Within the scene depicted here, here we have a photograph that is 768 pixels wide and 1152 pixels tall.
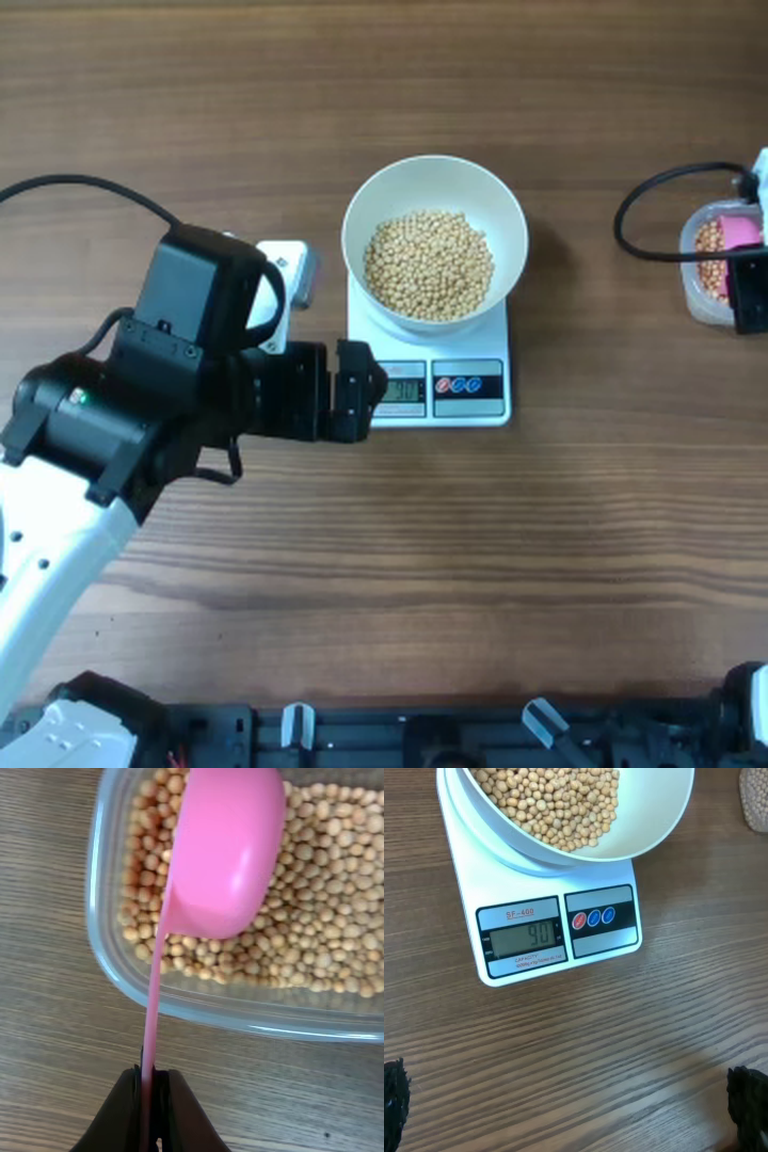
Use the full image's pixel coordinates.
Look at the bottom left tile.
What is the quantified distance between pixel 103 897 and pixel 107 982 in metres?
0.089

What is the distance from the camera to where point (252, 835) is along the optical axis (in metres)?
0.117

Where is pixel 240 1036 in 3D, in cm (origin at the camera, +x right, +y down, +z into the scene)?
(2.9, 4.7, 21.8)

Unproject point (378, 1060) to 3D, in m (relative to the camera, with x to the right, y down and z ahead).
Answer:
(0.115, 0.063, 0.228)

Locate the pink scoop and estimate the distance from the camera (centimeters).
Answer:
(225, 855), 11.7 centimeters

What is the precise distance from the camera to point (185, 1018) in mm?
139

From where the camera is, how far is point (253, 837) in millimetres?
117

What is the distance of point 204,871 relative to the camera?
0.384ft

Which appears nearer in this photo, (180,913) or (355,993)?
(180,913)

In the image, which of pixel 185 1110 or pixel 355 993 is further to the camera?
pixel 355 993

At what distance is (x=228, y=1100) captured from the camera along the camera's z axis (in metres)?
0.225

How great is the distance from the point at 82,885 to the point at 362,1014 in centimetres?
15.4

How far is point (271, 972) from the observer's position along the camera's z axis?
16.7 centimetres

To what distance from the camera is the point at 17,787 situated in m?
0.180

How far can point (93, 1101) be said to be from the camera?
21.8 centimetres

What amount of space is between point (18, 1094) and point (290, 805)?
0.229 meters

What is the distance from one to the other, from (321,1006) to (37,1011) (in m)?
0.159

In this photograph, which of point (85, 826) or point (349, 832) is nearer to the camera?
point (349, 832)
